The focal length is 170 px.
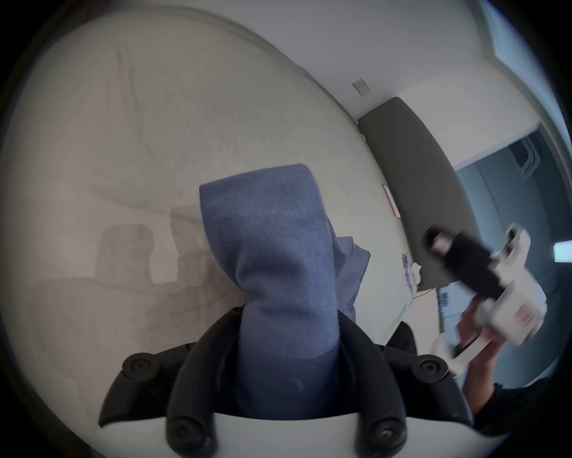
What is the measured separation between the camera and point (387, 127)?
104.6cm

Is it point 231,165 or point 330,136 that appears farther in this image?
point 330,136

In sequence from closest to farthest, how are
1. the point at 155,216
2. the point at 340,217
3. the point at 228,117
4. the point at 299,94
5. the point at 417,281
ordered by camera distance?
the point at 155,216 → the point at 228,117 → the point at 340,217 → the point at 299,94 → the point at 417,281

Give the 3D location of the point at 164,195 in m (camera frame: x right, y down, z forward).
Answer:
(-0.108, -0.030, 0.123)

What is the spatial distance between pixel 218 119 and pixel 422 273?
3.871 feet

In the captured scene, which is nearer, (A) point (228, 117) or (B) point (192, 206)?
(B) point (192, 206)

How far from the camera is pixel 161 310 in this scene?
3.75 inches

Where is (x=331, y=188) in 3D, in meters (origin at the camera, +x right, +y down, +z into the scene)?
(0.097, -0.089, 0.347)

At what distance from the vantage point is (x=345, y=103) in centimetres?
113.3

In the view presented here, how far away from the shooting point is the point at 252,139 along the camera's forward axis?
0.225m

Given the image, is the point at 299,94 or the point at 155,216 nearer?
the point at 155,216

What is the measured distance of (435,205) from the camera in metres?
0.776

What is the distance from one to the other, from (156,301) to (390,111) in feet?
5.588

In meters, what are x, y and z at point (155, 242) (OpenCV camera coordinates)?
(-0.103, 0.010, 0.108)

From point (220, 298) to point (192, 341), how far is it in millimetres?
46

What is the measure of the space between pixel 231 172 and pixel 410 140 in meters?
1.342

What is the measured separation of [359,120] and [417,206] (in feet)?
3.100

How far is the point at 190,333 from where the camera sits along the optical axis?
10.3 centimetres

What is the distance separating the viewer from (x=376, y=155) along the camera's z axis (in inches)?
44.10

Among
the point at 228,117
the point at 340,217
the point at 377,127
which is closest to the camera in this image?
the point at 228,117

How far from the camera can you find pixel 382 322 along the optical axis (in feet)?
1.108

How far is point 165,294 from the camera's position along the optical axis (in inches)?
4.01

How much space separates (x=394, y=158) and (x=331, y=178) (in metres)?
1.027
